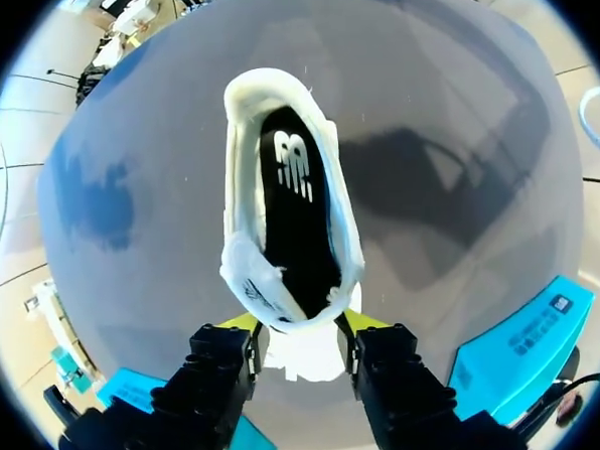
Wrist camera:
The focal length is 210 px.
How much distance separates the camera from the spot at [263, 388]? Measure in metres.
0.265

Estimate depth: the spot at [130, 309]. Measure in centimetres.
26.7

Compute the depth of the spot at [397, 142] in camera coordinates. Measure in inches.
7.7

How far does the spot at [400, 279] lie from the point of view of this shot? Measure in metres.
0.219

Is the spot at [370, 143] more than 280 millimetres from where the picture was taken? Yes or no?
no

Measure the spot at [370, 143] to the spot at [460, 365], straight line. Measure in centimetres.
36.3

